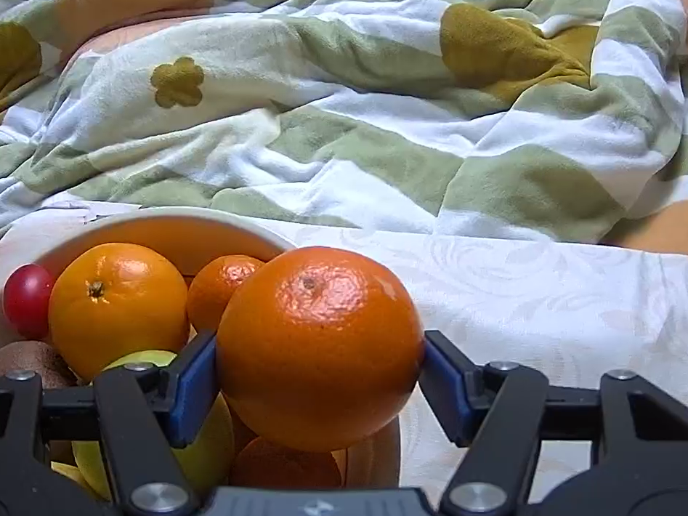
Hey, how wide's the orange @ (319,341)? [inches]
Roughly 1.8 inches.

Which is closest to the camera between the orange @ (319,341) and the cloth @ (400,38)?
That would be the orange.

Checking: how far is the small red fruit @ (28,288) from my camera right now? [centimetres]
The small red fruit @ (28,288) sits about 19.8 centimetres away.

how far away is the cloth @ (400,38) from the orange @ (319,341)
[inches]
I get 19.1 inches.

